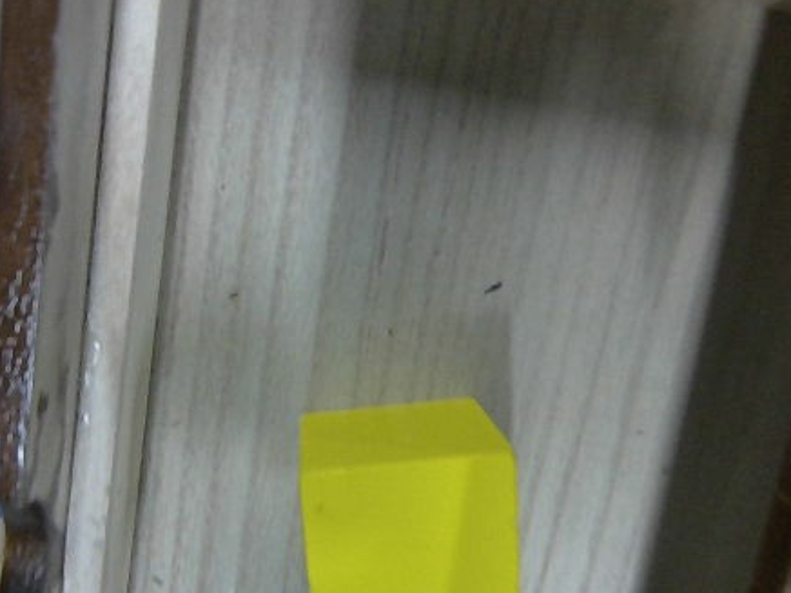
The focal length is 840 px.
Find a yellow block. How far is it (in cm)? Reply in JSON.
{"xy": [407, 486], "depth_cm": 19.0}
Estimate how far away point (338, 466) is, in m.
0.189
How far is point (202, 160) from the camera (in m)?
0.213
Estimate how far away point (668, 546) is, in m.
0.256
